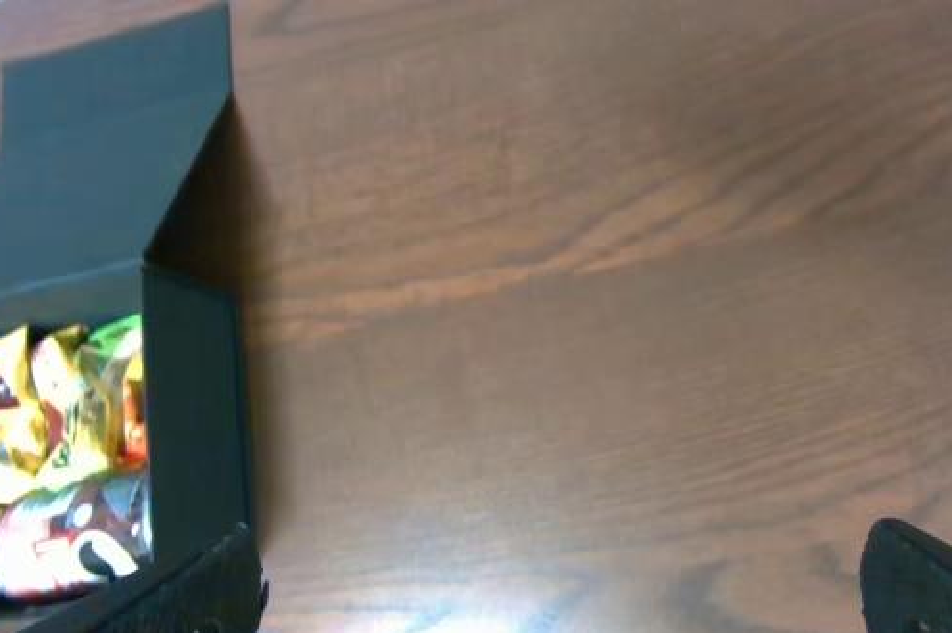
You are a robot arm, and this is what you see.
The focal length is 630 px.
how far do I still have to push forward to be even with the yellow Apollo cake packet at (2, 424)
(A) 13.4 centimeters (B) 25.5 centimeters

(B) 25.5 centimeters

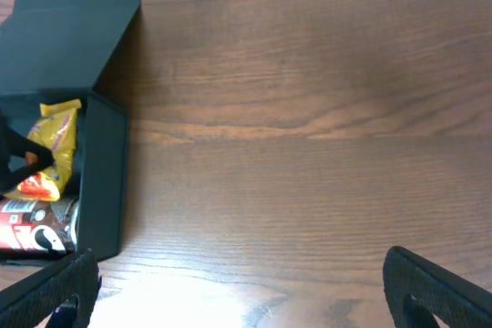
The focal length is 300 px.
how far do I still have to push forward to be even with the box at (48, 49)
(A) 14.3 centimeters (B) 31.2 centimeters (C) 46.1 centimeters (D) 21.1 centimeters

(B) 31.2 centimeters

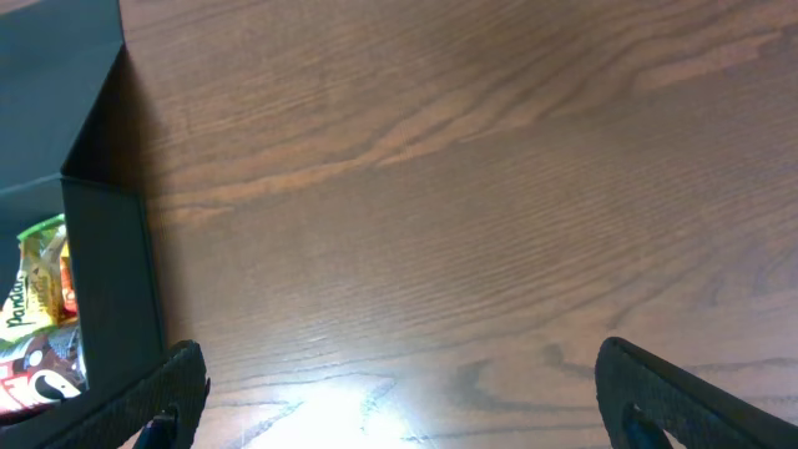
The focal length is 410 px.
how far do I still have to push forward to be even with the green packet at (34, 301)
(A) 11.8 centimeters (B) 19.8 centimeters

(B) 19.8 centimeters

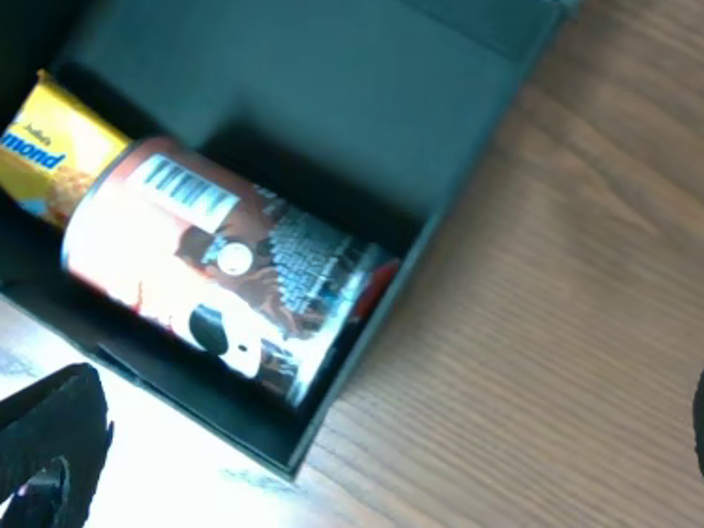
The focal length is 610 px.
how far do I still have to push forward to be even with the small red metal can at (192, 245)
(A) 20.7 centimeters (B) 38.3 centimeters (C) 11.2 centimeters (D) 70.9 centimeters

(C) 11.2 centimeters

